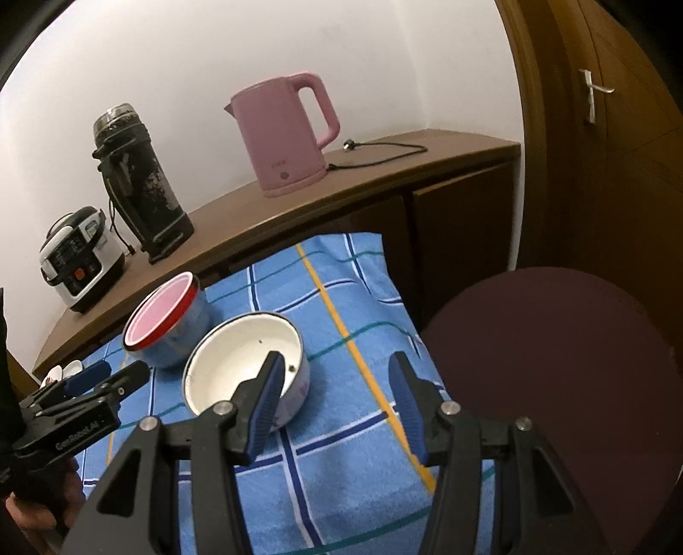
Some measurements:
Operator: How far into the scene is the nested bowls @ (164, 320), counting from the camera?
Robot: Approx. 21.4 centimetres.
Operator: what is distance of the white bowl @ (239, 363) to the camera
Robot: Approx. 22.7 centimetres.
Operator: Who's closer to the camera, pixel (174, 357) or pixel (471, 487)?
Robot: Pixel (471, 487).
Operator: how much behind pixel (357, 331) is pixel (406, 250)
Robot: Approx. 26.9 centimetres.
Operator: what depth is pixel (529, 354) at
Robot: Approx. 28.2 centimetres.
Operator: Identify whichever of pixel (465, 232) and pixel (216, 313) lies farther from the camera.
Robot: Pixel (465, 232).
